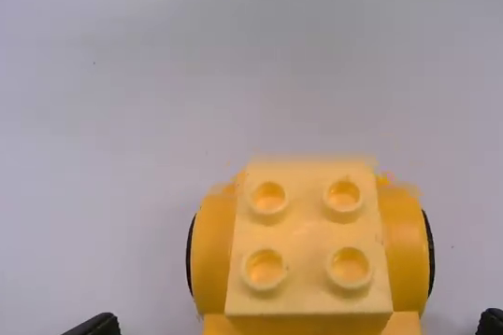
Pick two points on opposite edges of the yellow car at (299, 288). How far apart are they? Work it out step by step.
Physical span ≈ 5.6 cm
Opposite edges: (190, 288), (430, 288)
Apparent span = 430 - 190 = 240 px
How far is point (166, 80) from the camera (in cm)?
16.6
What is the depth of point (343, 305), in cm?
6.8
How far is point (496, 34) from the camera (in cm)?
17.6
